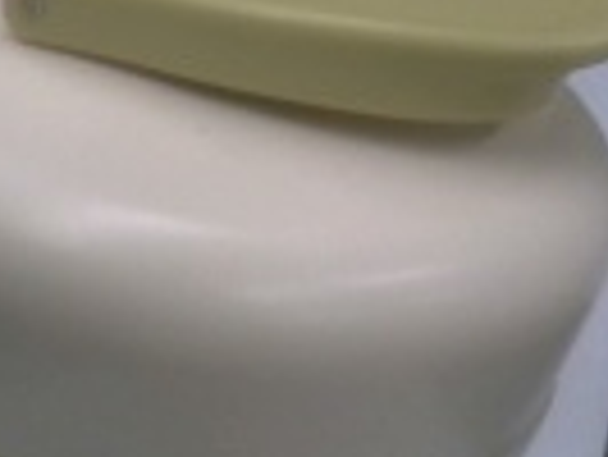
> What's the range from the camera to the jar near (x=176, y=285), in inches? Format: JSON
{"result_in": 2.8}
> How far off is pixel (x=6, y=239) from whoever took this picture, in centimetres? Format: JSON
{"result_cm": 7.0}
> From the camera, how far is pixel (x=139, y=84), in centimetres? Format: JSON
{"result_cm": 8.4}
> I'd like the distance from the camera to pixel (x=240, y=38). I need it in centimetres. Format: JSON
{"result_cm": 8.1}
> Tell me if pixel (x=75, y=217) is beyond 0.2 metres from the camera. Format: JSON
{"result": false}
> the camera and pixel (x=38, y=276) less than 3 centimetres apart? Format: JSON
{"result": false}
